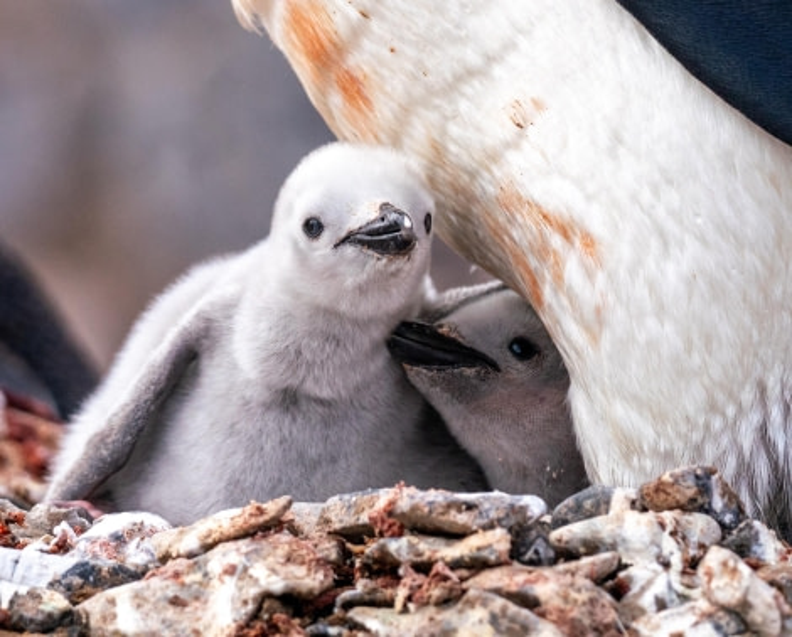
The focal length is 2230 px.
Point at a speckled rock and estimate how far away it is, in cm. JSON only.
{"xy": [425, 511], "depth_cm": 59.3}
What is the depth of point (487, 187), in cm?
70.9
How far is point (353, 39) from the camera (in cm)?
72.3
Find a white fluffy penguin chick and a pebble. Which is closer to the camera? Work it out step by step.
White fluffy penguin chick: pixel (277, 363), depth ≈ 77.1 cm
Pebble: pixel (442, 550), depth ≈ 58.7 cm
Compare the depths: 58.7 < 77.1
Closer: pebble
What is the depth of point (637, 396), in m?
0.683
